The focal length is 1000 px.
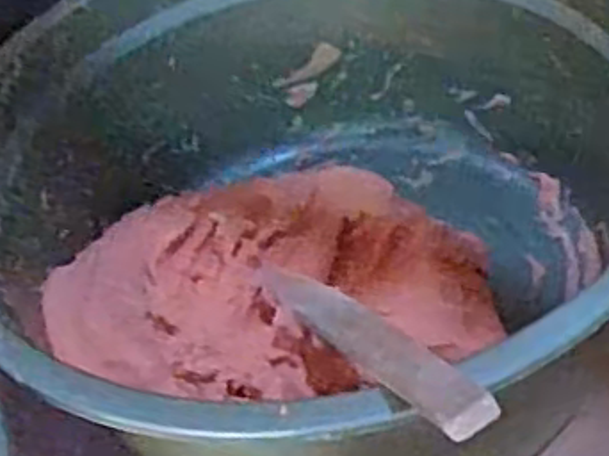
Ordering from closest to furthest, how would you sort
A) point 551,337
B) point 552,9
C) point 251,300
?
1. point 551,337
2. point 251,300
3. point 552,9

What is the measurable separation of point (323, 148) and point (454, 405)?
0.460 metres

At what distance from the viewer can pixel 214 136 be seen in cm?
78.0

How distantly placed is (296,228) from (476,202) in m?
0.149

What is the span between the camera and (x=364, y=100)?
774 mm

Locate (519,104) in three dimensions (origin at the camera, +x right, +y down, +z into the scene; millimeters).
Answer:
(158, -91, 729)

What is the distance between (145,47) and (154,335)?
24.9 cm

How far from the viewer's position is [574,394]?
0.583m

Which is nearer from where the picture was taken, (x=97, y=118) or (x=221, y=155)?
(x=97, y=118)

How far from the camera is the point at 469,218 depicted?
27.70 inches

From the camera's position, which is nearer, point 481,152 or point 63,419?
point 63,419

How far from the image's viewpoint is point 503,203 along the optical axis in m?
0.709

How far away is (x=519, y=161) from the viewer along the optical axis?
733 mm

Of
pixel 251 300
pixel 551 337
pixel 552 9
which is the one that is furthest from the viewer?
pixel 552 9

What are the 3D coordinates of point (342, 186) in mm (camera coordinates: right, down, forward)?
(26, -28, 665)

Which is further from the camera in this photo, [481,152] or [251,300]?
[481,152]

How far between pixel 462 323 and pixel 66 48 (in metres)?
0.314

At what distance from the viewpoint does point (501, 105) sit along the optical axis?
73.5cm

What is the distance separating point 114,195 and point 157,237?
141 mm

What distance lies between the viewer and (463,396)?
34.7cm

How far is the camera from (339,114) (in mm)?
779

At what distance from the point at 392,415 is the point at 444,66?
412 mm

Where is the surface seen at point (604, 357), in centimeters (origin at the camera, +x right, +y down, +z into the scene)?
(18.6, 8.0, 60.3)
